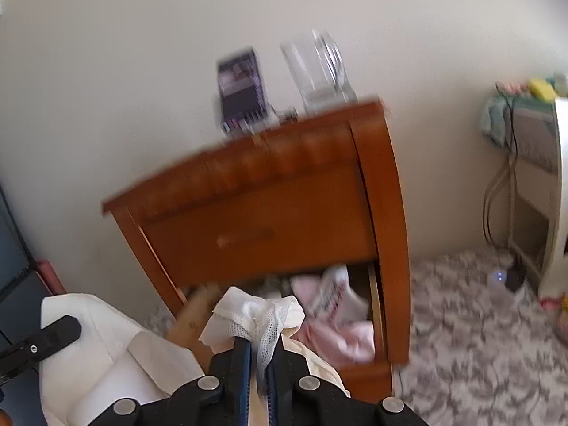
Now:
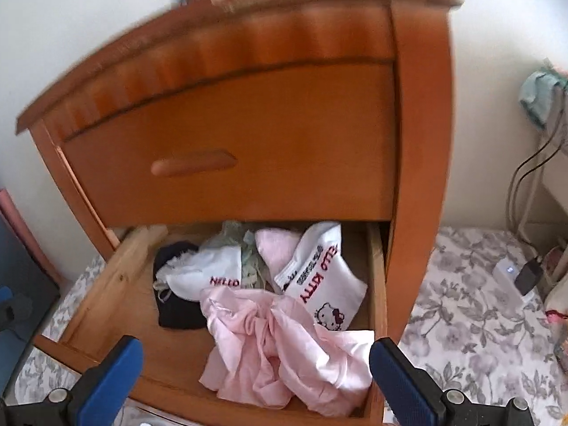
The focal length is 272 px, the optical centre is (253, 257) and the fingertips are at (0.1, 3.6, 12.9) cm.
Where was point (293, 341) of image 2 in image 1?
[323, 337]
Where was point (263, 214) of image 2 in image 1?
[292, 266]
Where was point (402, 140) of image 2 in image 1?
[371, 206]
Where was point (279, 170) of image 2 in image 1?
[300, 236]
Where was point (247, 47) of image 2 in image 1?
[275, 164]
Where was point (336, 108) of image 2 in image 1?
[329, 193]
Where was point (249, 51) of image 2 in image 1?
[276, 166]
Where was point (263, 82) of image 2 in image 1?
[285, 184]
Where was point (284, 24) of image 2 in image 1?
[294, 148]
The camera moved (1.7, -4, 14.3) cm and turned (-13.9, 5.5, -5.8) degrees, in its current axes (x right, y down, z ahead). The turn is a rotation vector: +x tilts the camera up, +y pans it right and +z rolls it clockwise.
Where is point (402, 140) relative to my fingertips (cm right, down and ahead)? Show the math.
In image 1: (371, 206)
Lens distortion: too large to triangulate
Depth ≈ 17.2 cm
Right of the camera ≈ 11.5 cm
Down from the camera ≈ -9.1 cm
From the fingertips = (right, down, depth) − fingertips = (11.5, -9.1, 17.2) − (0.1, 3.6, 12.9) = (11.4, -12.7, 4.3) cm
Between the fingers? no
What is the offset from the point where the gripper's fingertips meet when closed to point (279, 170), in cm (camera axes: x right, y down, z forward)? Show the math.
In image 1: (300, 236)
Lens distortion: small
Without the rotation = (300, 236) rotated by (13.9, -5.5, 5.8) degrees = (280, 172)
Disparity in y = 172 − 170 = 2 px, too small to triangulate
Depth ≈ 23.2 cm
Right of the camera ≈ 2.4 cm
Down from the camera ≈ -7.8 cm
From the fingertips = (right, down, depth) − fingertips = (2.4, -7.8, 23.2) − (0.1, 3.6, 12.9) = (2.3, -11.4, 10.3) cm
Between the fingers? no
